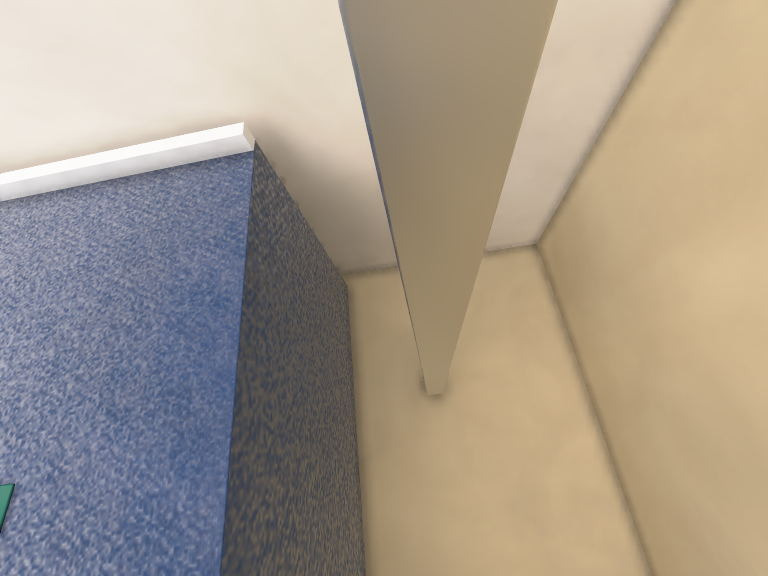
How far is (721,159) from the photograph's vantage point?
1.590ft

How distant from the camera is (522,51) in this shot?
82 millimetres

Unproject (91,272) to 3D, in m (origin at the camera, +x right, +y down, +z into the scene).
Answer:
(-0.501, -0.027, 0.544)

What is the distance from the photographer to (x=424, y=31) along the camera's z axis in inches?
2.96

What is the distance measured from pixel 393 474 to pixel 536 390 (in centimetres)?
52.8

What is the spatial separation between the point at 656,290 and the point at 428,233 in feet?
2.415

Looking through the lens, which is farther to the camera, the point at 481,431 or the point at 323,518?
the point at 481,431

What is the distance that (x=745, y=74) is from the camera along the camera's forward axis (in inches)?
17.14

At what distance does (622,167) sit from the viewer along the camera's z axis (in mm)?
698

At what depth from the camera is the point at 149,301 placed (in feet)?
1.651

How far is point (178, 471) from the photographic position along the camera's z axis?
397 millimetres

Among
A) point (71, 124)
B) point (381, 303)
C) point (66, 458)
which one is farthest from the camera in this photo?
point (381, 303)

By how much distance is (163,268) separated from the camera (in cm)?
52.5

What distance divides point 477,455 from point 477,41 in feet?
3.618

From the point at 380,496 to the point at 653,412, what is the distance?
2.498 feet

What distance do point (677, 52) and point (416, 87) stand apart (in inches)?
28.89

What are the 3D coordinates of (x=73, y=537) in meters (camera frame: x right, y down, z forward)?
(-0.377, 0.303, 0.385)

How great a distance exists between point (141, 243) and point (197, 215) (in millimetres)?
107

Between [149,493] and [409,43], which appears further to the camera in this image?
[149,493]

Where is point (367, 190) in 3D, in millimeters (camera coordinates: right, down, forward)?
(-44, -262, 852)

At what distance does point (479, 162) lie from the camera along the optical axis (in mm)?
116

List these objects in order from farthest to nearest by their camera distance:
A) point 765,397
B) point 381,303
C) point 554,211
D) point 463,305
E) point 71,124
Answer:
point 381,303 > point 554,211 > point 71,124 > point 765,397 > point 463,305

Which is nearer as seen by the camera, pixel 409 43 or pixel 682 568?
pixel 409 43
